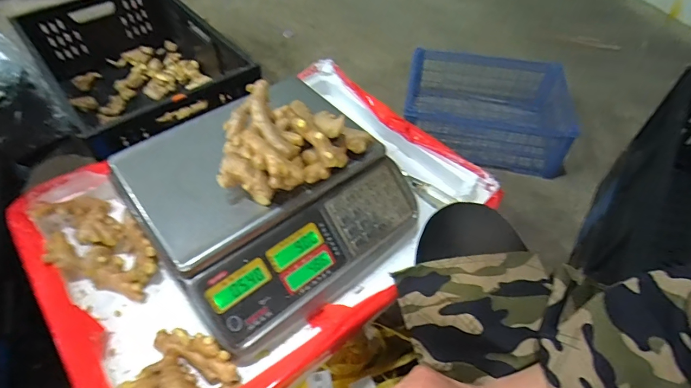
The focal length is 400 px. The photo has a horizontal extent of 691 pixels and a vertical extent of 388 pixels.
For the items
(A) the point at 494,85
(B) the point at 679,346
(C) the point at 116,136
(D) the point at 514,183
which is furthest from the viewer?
(A) the point at 494,85

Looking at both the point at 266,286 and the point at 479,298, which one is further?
the point at 266,286

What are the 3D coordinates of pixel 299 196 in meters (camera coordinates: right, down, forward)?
(-0.059, 0.004, 0.515)

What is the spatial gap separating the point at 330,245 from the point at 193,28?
842mm

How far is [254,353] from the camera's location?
476 millimetres

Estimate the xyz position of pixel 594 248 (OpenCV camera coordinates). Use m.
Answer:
(0.446, 0.097, 0.718)

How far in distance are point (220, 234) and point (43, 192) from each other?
31.6 cm

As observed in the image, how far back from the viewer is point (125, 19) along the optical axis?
3.875ft

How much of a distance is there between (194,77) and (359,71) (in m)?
0.511

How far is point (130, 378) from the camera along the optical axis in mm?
481

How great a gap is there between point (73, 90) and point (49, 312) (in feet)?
2.839

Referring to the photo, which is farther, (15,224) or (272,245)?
(15,224)

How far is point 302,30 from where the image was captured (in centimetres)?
135.9

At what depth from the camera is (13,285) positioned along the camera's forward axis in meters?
0.564

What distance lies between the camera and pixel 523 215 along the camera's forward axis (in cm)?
89.9

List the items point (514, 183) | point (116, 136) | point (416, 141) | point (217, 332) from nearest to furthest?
point (217, 332) < point (416, 141) < point (116, 136) < point (514, 183)

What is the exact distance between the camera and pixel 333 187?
54.2cm

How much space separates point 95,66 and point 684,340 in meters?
1.409

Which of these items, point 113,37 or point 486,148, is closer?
point 486,148

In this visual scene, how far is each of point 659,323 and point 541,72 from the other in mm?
920

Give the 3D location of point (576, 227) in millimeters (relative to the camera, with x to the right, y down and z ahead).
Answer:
(514, 74, 893)

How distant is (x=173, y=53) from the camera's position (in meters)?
1.236

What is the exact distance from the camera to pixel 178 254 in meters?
0.456
